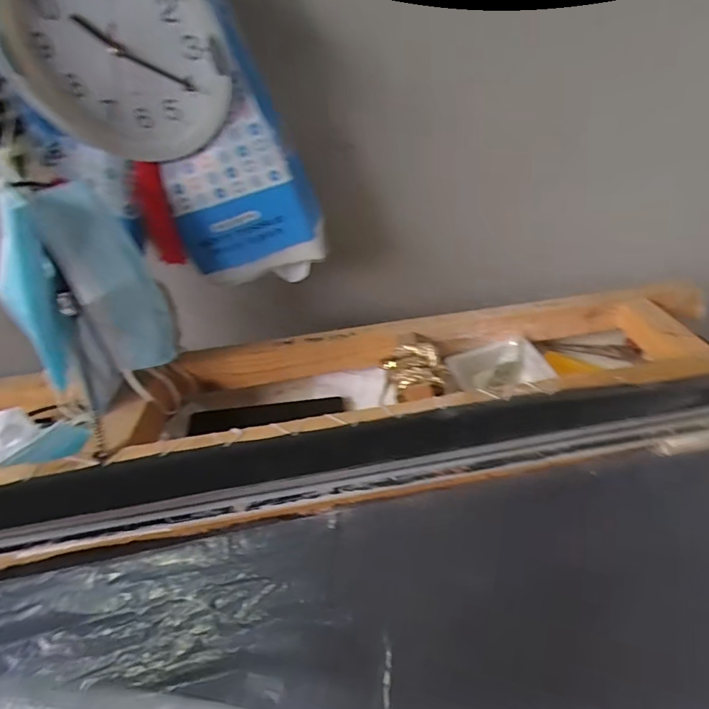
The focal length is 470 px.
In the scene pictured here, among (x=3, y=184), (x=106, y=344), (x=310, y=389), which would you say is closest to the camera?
(x=3, y=184)

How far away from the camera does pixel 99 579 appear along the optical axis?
41.6cm

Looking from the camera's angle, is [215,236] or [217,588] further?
[215,236]

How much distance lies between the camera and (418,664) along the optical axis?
0.34 m

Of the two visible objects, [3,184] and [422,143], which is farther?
[422,143]

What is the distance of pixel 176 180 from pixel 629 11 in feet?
4.46

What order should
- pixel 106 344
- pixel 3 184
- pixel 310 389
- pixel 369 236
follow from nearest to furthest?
pixel 3 184
pixel 106 344
pixel 310 389
pixel 369 236

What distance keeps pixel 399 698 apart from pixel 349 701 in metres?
0.04

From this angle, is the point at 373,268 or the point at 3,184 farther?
the point at 373,268

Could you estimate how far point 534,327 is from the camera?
1.784 ft

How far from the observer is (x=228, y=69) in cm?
40.1

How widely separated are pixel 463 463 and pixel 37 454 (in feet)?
1.32

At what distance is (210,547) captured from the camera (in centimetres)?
42.7

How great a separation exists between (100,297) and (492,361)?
37.8cm

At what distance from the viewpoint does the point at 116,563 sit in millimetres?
426

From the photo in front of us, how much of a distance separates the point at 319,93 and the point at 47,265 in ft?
1.00

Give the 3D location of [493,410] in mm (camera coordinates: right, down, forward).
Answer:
(123, 49, 400)

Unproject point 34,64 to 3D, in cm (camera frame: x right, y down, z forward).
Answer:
(-23.9, -22.0, 40.9)

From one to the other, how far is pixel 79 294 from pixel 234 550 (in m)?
0.24

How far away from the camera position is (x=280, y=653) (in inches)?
14.05

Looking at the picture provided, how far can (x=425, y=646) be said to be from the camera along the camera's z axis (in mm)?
352

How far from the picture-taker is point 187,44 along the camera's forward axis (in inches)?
15.74

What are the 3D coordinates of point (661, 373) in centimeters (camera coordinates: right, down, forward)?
(28.8, 1.8, 40.6)
